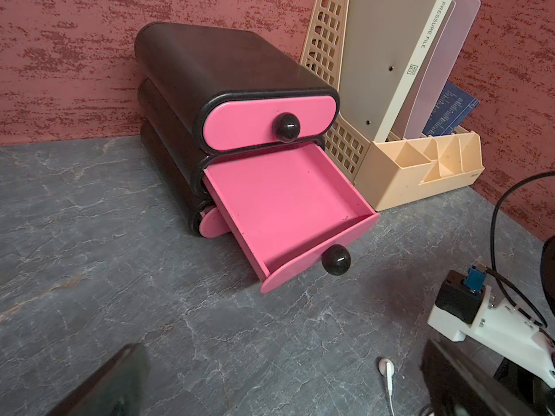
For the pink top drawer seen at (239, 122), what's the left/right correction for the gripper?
Around 1.9 in left.
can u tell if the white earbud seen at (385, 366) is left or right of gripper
From what I can see, right.
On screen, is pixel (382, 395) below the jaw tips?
Yes.
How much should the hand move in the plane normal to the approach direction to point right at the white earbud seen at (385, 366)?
It's 4.1 in right and 7.9 in down in the gripper's frame.
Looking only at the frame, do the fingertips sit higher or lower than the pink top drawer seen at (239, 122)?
In the frame, the fingertips appear lower than the pink top drawer seen at (239, 122).
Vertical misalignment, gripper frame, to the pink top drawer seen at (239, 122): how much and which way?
Go 0.5 in up.
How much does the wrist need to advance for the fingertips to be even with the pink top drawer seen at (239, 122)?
Around 8.9 in forward.
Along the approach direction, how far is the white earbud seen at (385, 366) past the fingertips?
5.1 in.
